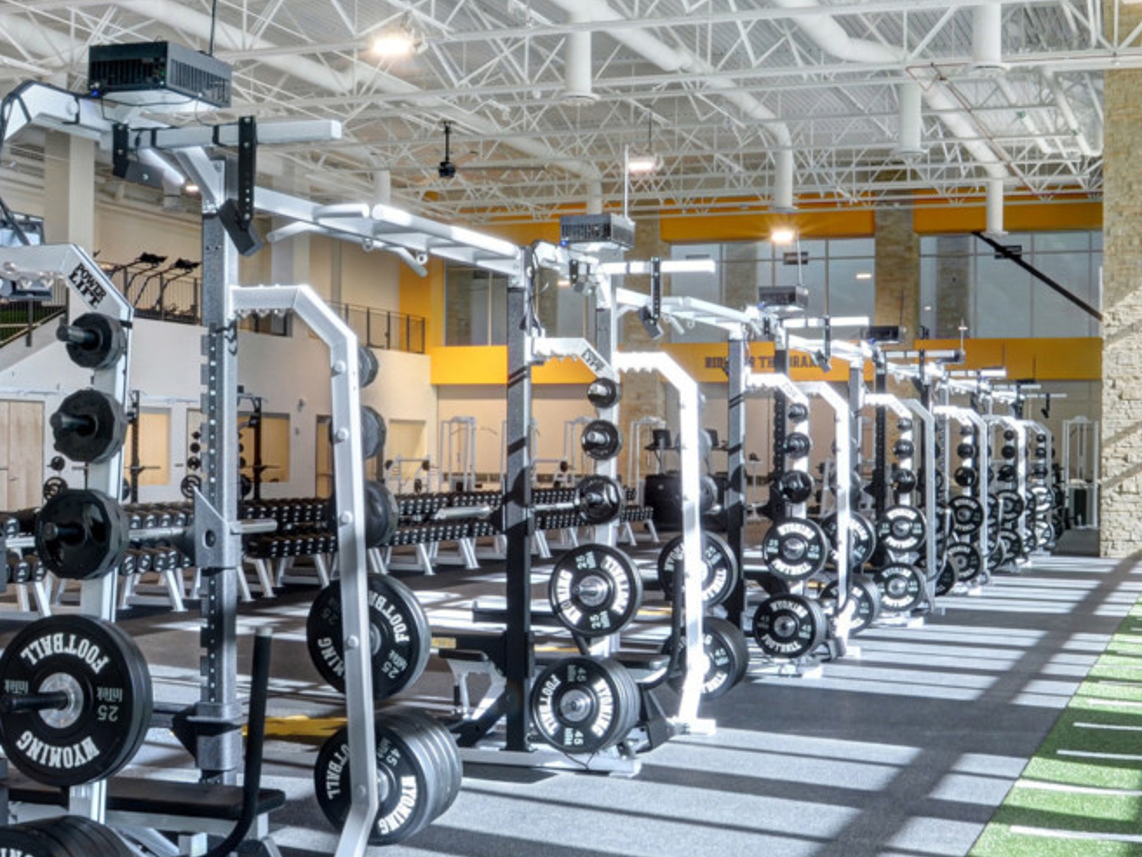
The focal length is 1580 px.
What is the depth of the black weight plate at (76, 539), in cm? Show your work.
Edge pixels: (35, 534), (128, 534)
Real size ~ 21.8 cm
Size in pixels = 128 - 35 = 93 px
Distance from the camera = focal length * real size / size in pixels = 1580 * 21.8 / 93 = 370.4 cm
